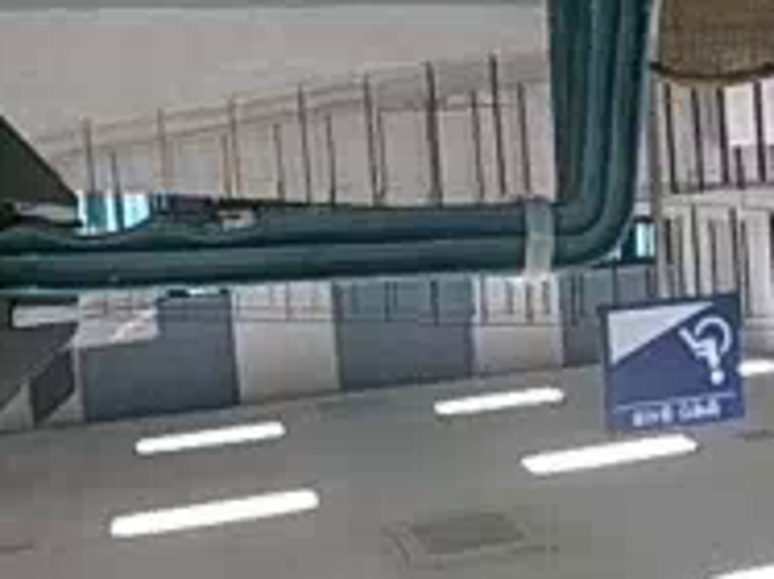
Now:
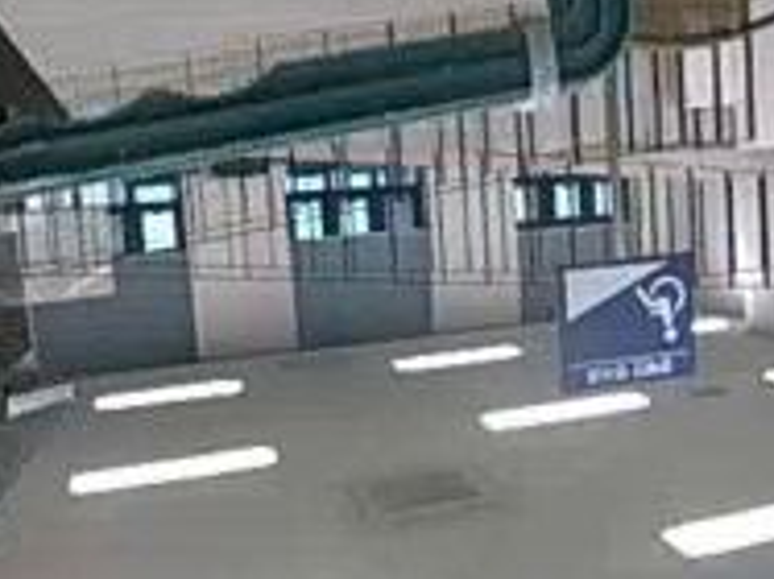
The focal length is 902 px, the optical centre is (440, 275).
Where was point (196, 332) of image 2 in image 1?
[238, 375]
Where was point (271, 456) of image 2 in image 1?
[312, 499]
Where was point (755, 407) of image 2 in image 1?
out of view
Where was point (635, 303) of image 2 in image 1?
[680, 345]
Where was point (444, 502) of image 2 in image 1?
[487, 547]
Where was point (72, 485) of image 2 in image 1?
[114, 528]
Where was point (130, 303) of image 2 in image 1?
[173, 346]
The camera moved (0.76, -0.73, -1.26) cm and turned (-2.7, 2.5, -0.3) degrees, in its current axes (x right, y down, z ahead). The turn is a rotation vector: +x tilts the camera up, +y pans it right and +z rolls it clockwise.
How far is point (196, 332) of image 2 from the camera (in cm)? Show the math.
In image 1: (238, 375)
Lens distortion: small
With the camera's turn undone = (238, 375) rotated by (2.7, -2.5, 0.3) degrees = (197, 332)
Parallax in x = 197 − 196 = 1 px, too small to triangulate
Estimated depth ≈ 847.4 cm
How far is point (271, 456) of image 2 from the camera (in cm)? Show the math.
In image 1: (312, 499)
Lens distortion: small
With the camera's turn undone = (312, 499) rotated by (2.7, -2.5, 0.3) degrees = (272, 455)
Parallax in x = 272 − 271 = 1 px, too small to triangulate
Estimated depth ≈ 564.2 cm
